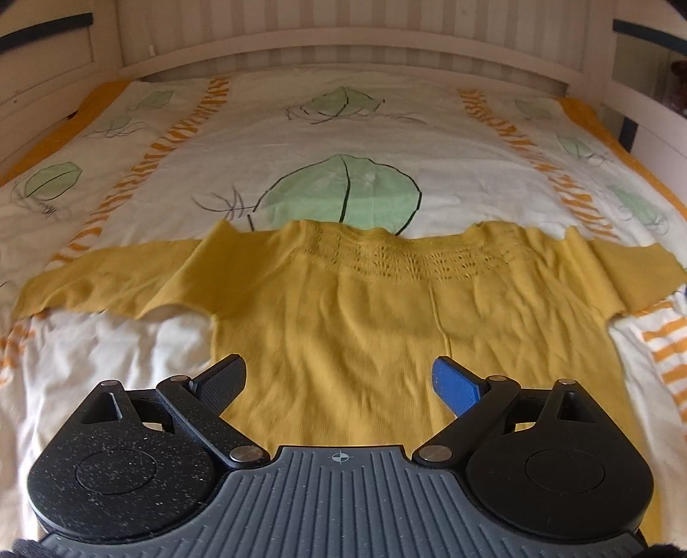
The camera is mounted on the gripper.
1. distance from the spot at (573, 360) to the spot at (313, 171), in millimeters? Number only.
434
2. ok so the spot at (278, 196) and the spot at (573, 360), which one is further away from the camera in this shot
spot at (278, 196)
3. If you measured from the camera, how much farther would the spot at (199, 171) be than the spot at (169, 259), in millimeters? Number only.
165
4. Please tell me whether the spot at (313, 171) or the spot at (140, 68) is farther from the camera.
spot at (140, 68)
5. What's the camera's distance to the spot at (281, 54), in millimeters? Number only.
867
